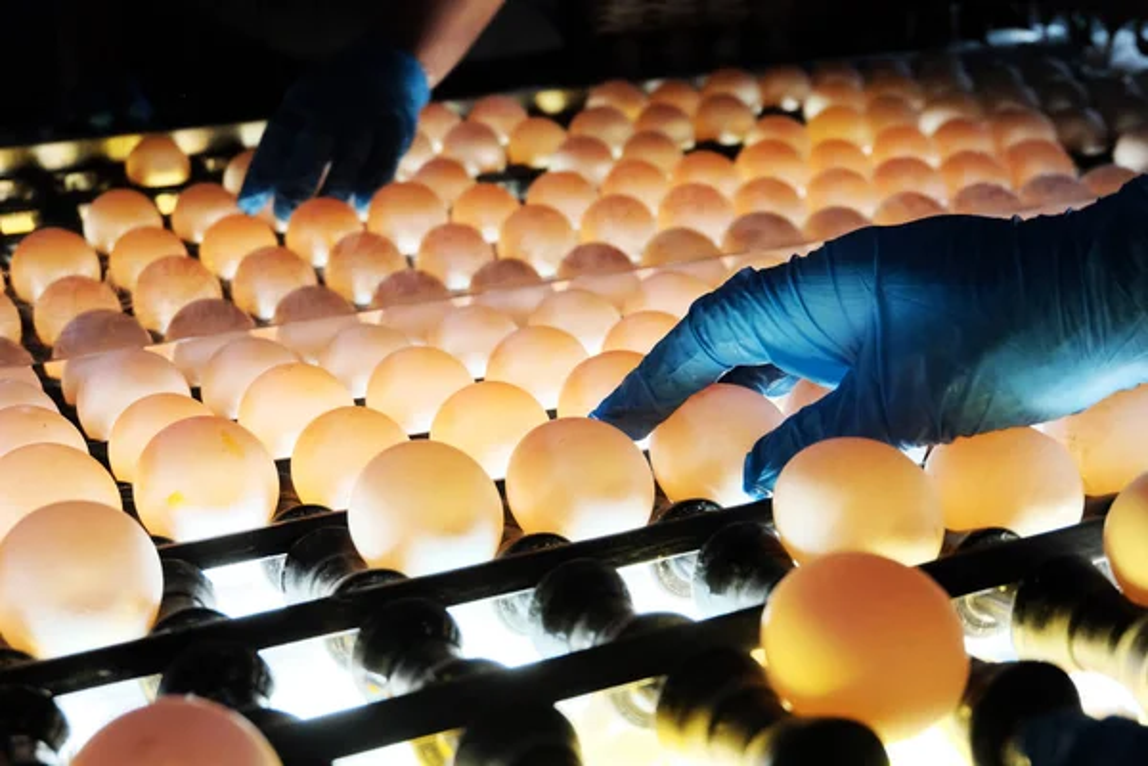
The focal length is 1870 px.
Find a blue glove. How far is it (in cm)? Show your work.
Position in the image: (339, 131)
Edge pixels: (243, 211), (418, 62)
Size in pixels = √((418 − 243)² + (211 − 62)²) = 230 px
Actual size ≈ 12.0 cm
Depth = focal length × actual size ÷ size in pixels = 1870 × 12.0 ÷ 230 = 97.6 cm
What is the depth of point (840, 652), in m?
0.539
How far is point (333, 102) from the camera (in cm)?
98.7
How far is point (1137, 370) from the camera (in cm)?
70.3
